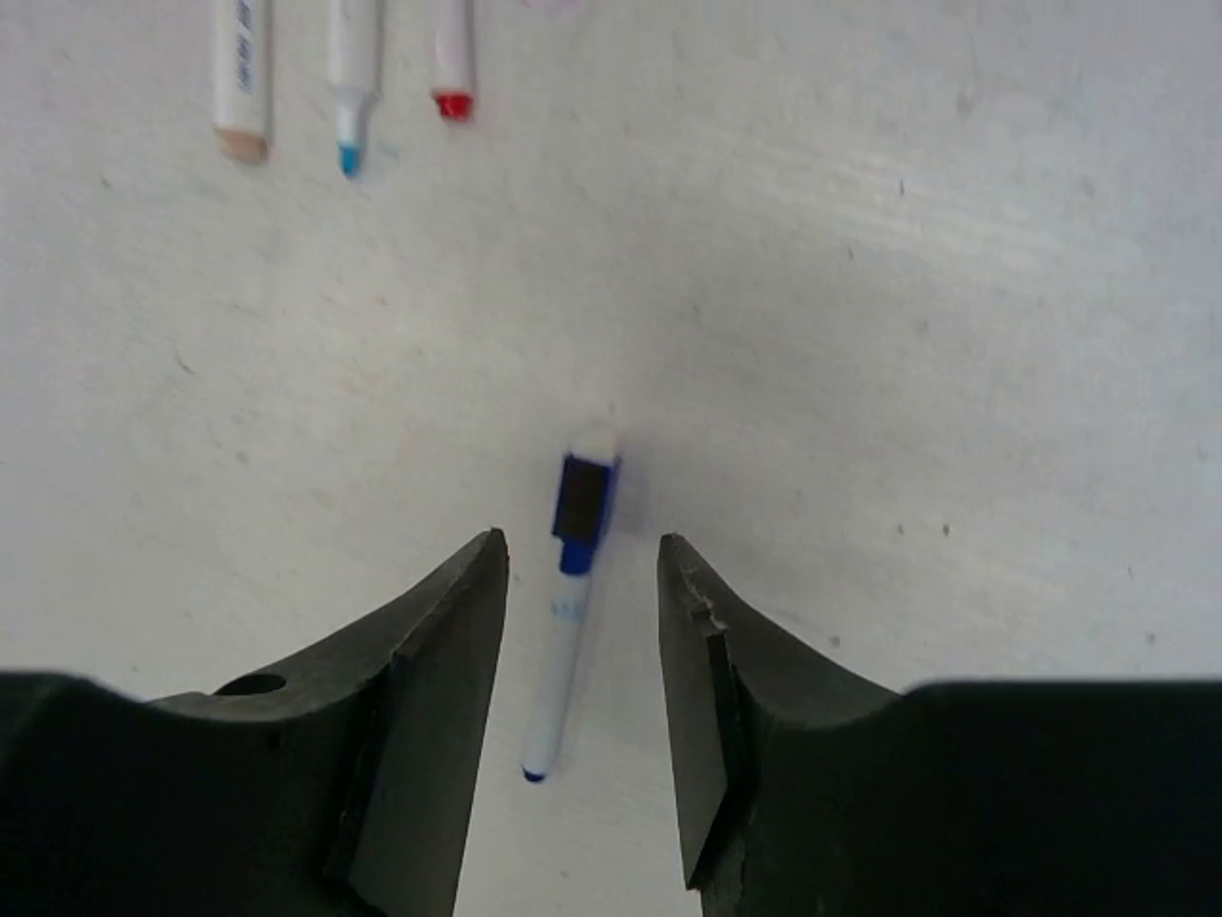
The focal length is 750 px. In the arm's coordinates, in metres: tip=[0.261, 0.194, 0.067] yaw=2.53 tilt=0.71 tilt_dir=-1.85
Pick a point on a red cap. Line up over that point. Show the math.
Red cap: pixel (455, 106)
Spot straight below the gripper: (643, 488)
Gap right in the picture ≈ -0.046 m
Gap up in the picture ≈ 0.096 m
Picture right, in the arm's axes = (cos(yaw), sin(yaw)) = (cos(2.53), sin(2.53)) = (-0.819, 0.574)
Picture up, in the arm's axes = (-sin(yaw), cos(yaw)) = (-0.574, -0.819)
Move = gap right × picture right + gap up × picture up = -0.046 × (-0.819, 0.574) + 0.096 × (-0.574, -0.819) = (-0.017, -0.105) m
Target = tip + move = (0.261, 0.194) + (-0.017, -0.105) = (0.244, 0.089) m
Distance to move = √((-0.017)² + (-0.105)²) = 0.106 m
Lined up to begin with (within 0.02 m)? 0.106 ≥ 0.02, so no
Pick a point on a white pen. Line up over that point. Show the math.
White pen: pixel (354, 62)
Spot straight below the gripper: (643, 488)
Gap right in the picture ≈ -0.072 m
Gap up in the picture ≈ 0.107 m
Picture right, in the arm's axes = (cos(yaw), sin(yaw)) = (cos(2.53), sin(2.53)) = (-0.819, 0.574)
Picture up, in the arm's axes = (-sin(yaw), cos(yaw)) = (-0.574, -0.819)
Move = gap right × picture right + gap up × picture up = -0.072 × (-0.819, 0.574) + 0.107 × (-0.574, -0.819) = (-0.002, -0.129) m
Target = tip + move = (0.261, 0.194) + (-0.002, -0.129) = (0.259, 0.065) m
Distance to move = √((-0.002)² + (-0.129)²) = 0.129 m
Lined up to begin with (within 0.02 m)? 0.129 ≥ 0.02, so no
